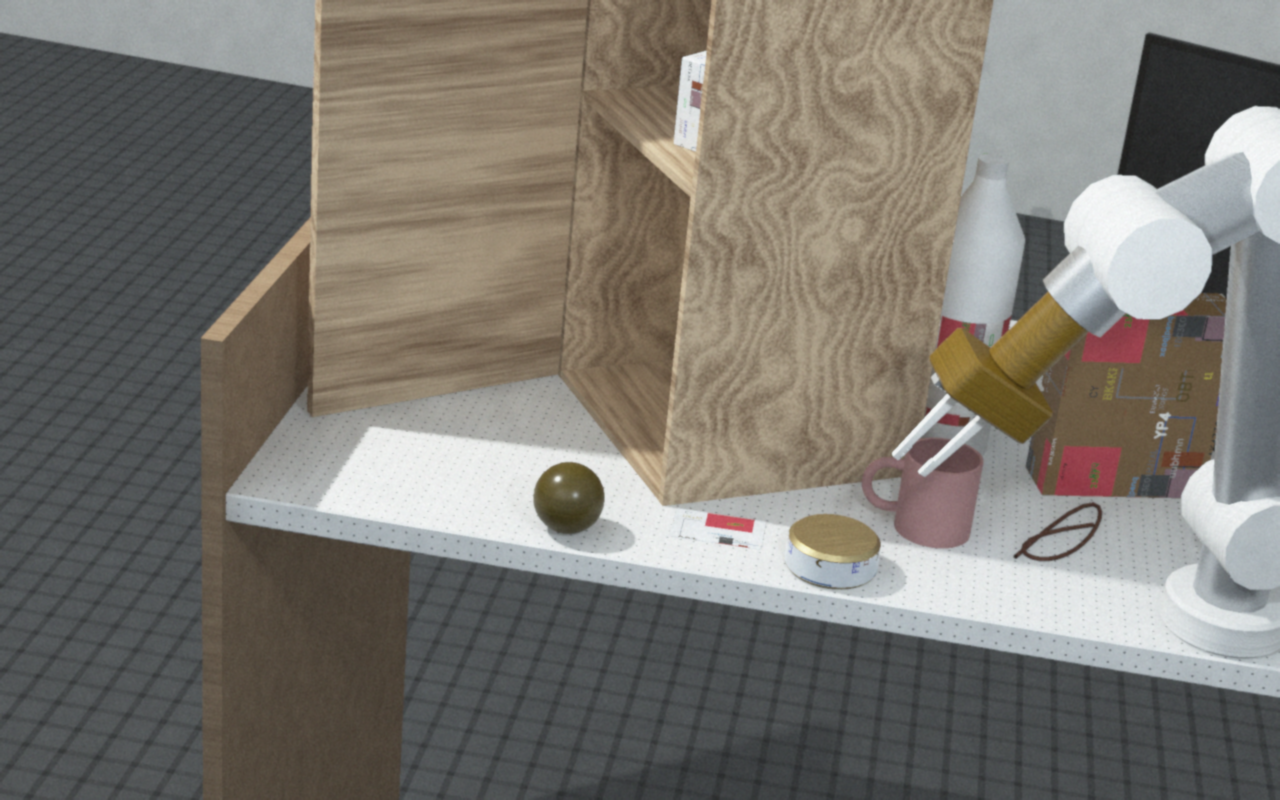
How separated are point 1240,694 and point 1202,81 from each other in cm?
165.7

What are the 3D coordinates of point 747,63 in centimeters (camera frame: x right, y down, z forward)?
(9.3, -29.2, 180.8)

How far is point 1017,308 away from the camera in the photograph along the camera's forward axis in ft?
16.265

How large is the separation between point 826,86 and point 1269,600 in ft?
1.988

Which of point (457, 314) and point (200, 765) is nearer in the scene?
point (457, 314)

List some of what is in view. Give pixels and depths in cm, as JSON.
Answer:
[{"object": "card", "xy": [718, 529], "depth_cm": 195.5}, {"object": "can", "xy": [832, 551], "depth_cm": 186.8}]

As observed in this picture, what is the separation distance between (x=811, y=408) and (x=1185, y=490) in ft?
1.182

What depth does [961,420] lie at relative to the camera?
2106 millimetres

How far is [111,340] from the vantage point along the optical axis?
171.80 inches

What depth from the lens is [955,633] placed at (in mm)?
1864

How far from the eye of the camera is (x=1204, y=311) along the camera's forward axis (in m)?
2.017

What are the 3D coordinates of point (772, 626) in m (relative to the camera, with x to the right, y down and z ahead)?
(0.228, 0.391, 3.588)

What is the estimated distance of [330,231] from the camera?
6.566 ft

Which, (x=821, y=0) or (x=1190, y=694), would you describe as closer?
(x=821, y=0)

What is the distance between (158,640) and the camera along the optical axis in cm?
338.3

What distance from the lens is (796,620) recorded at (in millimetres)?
3612

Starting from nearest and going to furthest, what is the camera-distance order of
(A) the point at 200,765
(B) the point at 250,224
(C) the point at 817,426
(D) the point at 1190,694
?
(C) the point at 817,426 → (A) the point at 200,765 → (D) the point at 1190,694 → (B) the point at 250,224

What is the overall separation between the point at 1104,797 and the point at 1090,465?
1315mm
